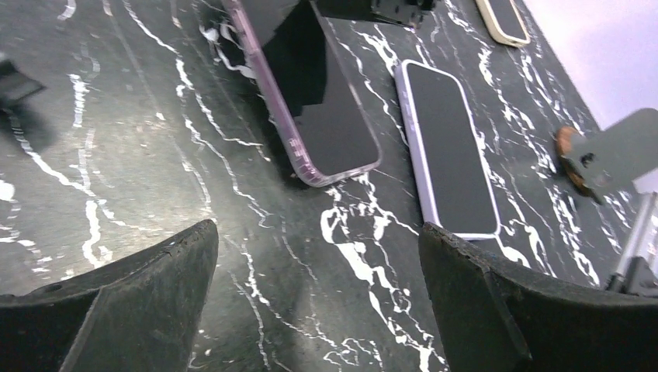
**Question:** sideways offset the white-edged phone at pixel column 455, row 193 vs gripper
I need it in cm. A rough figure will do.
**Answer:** Right by 10 centimetres

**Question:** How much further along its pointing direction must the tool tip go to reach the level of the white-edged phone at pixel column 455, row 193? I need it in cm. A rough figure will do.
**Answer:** 8 centimetres

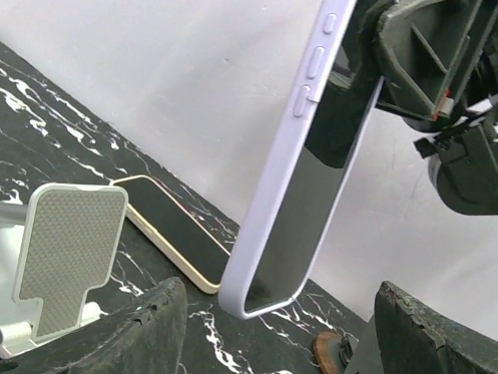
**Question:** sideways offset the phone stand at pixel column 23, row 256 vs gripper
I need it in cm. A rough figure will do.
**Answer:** Left by 13 centimetres

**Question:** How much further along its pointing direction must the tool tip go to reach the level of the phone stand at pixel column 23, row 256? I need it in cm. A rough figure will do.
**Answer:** 5 centimetres

